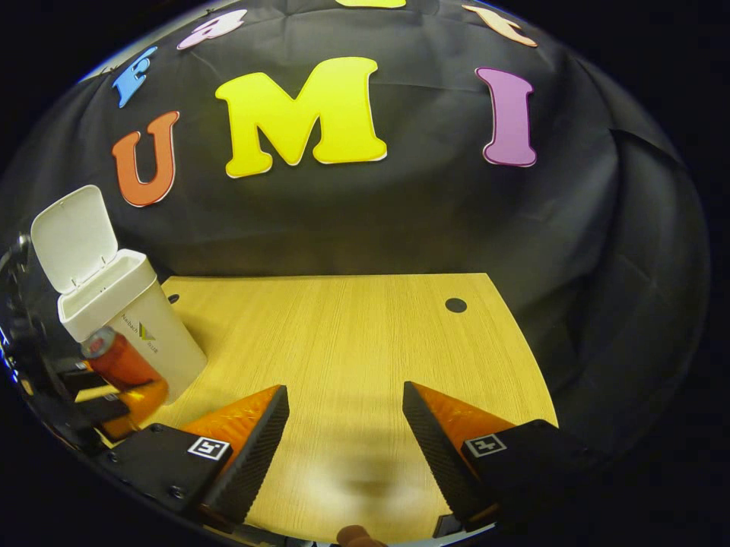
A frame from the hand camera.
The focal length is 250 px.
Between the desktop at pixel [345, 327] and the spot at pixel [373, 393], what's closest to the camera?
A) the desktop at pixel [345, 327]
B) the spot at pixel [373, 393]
B
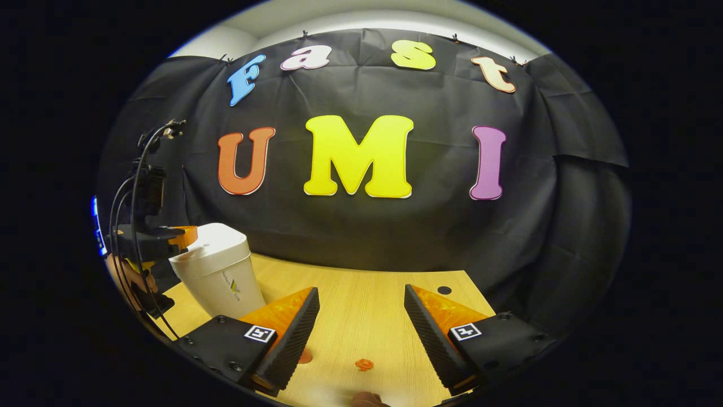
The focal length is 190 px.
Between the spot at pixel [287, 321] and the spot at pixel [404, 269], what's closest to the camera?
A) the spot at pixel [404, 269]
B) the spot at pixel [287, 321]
B
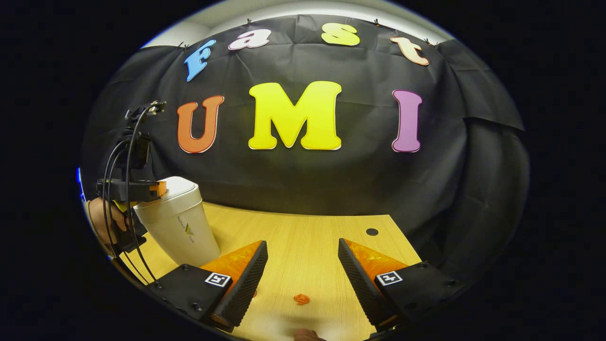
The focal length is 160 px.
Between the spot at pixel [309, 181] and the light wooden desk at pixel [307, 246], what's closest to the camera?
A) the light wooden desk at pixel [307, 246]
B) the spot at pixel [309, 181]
A
